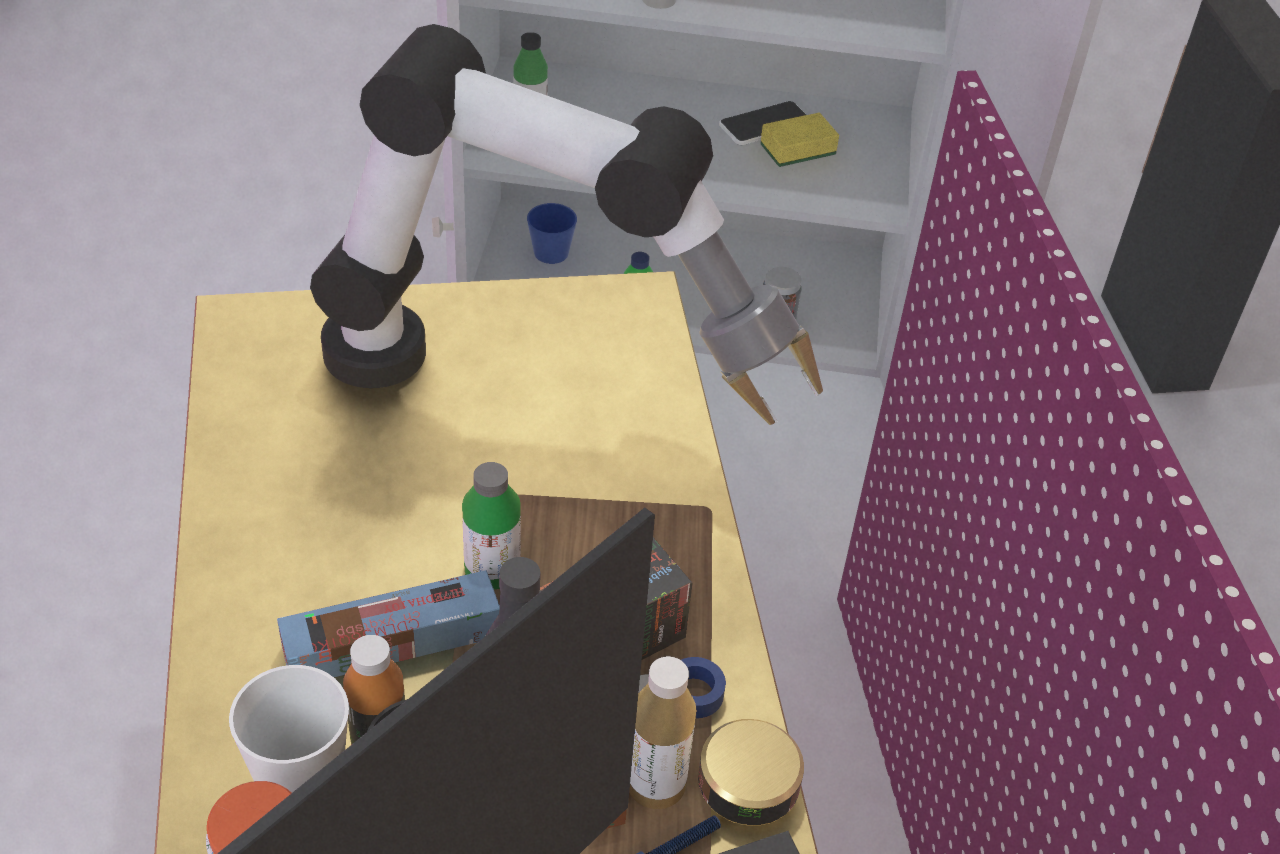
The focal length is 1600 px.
### How far is the bolt at x=687, y=837 from where the picture was taken? No need to be exact.
1.3 m

### Quick check: how far is point x=745, y=778 from point x=868, y=285? No need to be exact.
1.6 m

### closer to camera: point x=868, y=285 or the box at x=393, y=619?
the box at x=393, y=619

